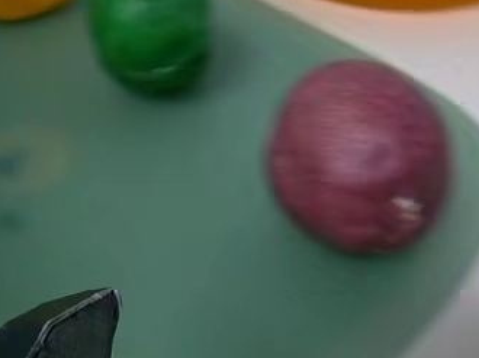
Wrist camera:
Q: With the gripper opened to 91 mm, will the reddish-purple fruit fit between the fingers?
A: Yep
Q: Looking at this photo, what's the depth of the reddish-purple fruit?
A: Depth: 163 mm.
